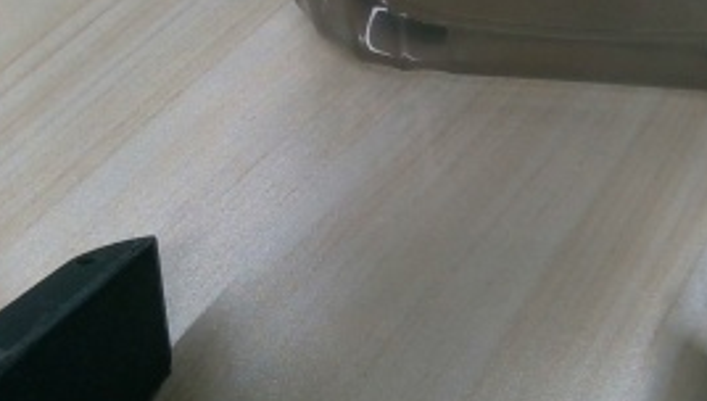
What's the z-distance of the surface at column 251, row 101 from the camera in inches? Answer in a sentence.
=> In this image, the depth of the surface at column 251, row 101 is roughly 4.9 inches.
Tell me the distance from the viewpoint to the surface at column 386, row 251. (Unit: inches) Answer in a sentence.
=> The surface at column 386, row 251 is at a depth of 4.2 inches.
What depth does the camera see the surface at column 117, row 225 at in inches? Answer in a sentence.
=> Along the camera's viewing axis, the surface at column 117, row 225 is 4.4 inches out.
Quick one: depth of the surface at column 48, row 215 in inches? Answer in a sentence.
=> Along the camera's viewing axis, the surface at column 48, row 215 is 4.5 inches out.
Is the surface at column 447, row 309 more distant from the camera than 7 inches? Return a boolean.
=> False
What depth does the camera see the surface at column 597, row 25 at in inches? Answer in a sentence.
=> Measured from the camera, the surface at column 597, row 25 is 5.2 inches away.
